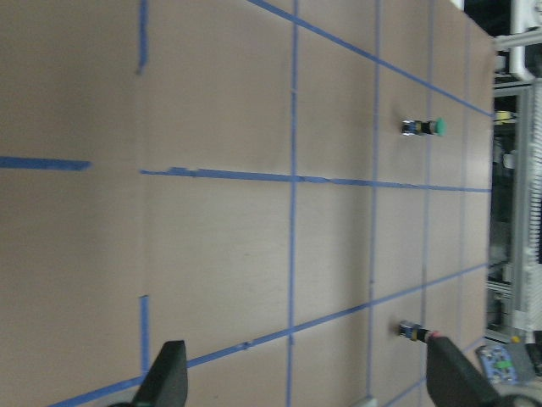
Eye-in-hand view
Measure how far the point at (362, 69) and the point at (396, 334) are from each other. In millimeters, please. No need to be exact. 498
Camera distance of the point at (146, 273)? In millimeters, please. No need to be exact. 424
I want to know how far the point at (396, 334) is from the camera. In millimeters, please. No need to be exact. 771
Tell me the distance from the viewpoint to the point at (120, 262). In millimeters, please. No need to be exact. 405
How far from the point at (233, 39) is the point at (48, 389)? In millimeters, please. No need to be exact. 416
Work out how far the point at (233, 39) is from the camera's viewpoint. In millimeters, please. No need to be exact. 473
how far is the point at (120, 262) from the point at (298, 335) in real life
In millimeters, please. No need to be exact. 297
